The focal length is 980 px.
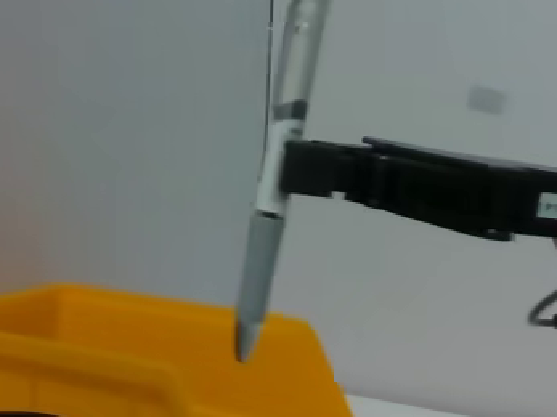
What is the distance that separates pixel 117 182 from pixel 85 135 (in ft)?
0.171

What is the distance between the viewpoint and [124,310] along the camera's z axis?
24.37 inches

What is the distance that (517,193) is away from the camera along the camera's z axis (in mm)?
368

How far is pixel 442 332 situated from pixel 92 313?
34.6 centimetres

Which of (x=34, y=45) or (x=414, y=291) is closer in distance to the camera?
(x=34, y=45)

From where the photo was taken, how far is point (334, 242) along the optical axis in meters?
0.888

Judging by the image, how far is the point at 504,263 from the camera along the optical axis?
0.832m

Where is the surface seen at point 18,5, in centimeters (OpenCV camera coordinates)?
(-16.0, -12.5, 58.9)

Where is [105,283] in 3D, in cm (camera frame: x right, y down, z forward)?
(-12.4, 5.4, 69.8)

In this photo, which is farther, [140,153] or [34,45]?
[140,153]

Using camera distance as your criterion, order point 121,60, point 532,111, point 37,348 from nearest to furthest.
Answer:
point 37,348, point 121,60, point 532,111

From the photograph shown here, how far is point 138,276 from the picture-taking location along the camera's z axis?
2.420 ft

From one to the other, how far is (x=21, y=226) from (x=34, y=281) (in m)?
0.040

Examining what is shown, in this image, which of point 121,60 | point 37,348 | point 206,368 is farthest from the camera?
point 121,60

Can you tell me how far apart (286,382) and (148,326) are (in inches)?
3.88

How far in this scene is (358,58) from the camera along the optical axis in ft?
2.847

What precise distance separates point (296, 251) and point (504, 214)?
539mm

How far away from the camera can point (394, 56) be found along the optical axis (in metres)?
0.856

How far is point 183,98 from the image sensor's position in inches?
30.40

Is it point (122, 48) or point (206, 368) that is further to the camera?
point (122, 48)

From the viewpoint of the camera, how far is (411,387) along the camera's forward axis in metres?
0.866

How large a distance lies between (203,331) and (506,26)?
15.59 inches

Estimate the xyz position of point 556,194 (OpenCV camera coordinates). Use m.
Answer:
(0.102, -0.005, 0.371)
